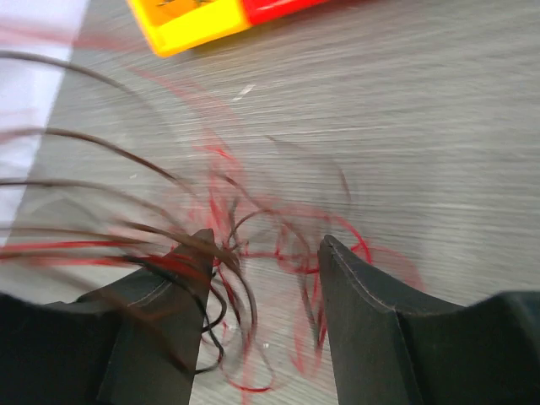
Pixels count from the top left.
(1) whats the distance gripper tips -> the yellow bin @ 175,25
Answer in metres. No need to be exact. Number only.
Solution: 0.27
